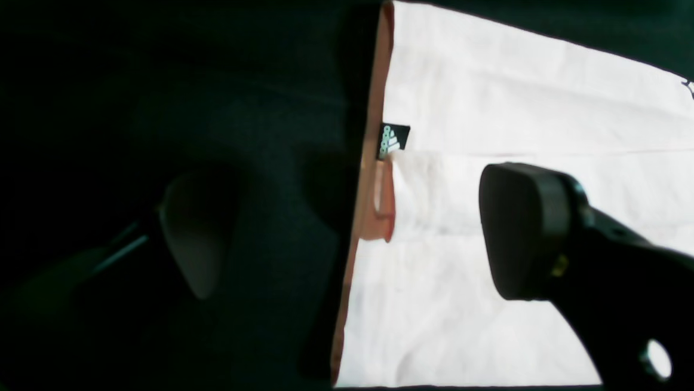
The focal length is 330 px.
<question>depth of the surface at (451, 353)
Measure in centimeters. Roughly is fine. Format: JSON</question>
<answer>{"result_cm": 19}</answer>
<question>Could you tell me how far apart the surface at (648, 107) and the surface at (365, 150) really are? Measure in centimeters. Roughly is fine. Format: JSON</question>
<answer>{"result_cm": 20}</answer>
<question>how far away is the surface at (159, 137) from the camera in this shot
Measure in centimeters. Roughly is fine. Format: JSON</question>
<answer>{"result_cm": 17}</answer>
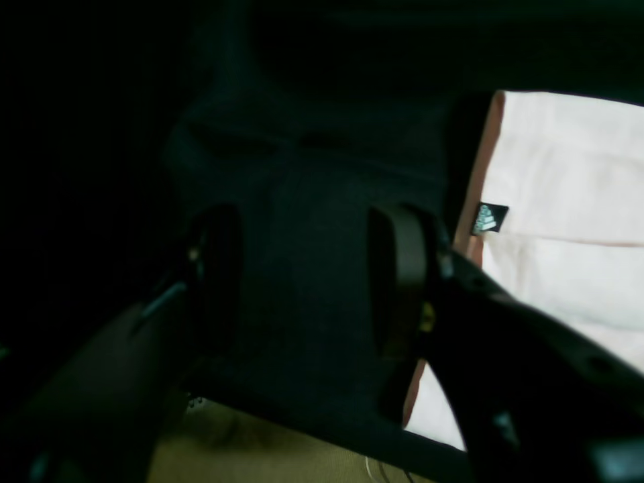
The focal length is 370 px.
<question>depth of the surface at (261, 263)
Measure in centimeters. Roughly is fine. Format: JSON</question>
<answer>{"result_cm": 24}</answer>
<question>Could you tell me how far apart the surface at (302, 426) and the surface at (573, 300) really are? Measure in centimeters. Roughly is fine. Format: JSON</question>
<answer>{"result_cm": 18}</answer>
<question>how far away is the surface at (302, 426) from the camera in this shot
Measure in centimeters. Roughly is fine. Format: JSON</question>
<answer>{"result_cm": 24}</answer>
